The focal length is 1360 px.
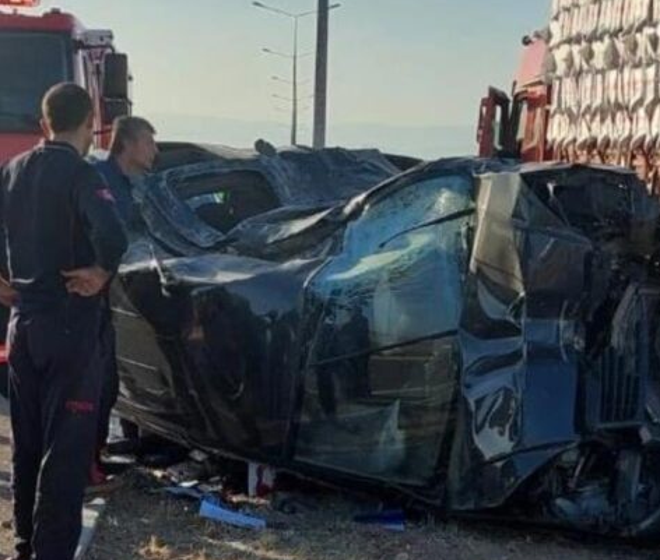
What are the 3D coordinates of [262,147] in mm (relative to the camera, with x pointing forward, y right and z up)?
(8243, -413, 809)

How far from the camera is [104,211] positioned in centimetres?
464

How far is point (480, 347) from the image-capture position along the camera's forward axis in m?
5.47

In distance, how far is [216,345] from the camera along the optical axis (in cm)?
612

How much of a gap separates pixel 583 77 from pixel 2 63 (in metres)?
7.30

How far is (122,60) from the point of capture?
418 inches

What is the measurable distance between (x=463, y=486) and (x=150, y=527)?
140cm

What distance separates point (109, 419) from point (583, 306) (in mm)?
3010

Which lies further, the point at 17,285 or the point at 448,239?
the point at 448,239

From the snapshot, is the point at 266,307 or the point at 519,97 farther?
the point at 519,97

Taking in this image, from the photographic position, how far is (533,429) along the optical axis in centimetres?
539

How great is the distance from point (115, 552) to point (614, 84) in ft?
32.9

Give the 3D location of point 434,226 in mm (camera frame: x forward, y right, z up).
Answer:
(5834, 445, 228)

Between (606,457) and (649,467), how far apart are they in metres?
0.20

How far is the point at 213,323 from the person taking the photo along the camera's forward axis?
20.1ft

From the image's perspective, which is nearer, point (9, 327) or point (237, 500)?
point (9, 327)

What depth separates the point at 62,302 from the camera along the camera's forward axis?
472 cm

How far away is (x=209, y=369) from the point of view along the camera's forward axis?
6155mm

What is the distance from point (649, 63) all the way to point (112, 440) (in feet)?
25.6

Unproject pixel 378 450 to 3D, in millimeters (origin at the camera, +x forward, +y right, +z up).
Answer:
(5703, 201, -715)

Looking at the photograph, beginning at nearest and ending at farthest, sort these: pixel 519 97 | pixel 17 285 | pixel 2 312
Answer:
pixel 17 285 → pixel 2 312 → pixel 519 97

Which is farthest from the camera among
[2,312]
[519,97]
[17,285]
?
[519,97]

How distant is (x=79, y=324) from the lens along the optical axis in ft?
15.5
